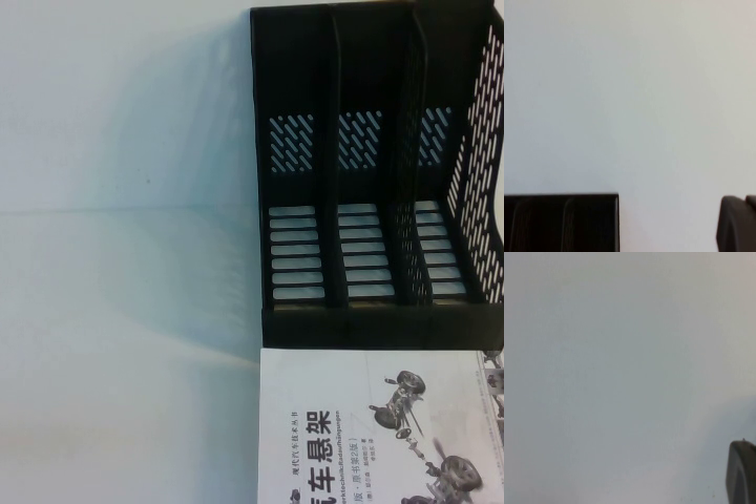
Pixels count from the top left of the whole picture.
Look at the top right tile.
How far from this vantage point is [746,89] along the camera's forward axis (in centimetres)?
60.7

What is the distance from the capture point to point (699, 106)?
0.603 m

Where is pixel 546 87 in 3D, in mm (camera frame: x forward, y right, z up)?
(600, -158, 72)

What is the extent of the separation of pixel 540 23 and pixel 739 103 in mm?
403

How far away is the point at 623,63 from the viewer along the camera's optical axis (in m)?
0.606

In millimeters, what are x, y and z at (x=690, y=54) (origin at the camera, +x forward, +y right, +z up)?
(611, 114, 135)

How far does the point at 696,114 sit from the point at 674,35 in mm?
156

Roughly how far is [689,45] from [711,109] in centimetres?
12.8

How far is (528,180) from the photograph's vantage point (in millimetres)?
588

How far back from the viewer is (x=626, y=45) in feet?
1.999

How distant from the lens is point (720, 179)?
0.591 metres

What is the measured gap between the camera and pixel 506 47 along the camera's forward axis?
0.605 m

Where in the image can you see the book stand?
[549,223]

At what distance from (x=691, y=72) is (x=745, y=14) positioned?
0.149 meters

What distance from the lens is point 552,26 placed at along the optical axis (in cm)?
60.9
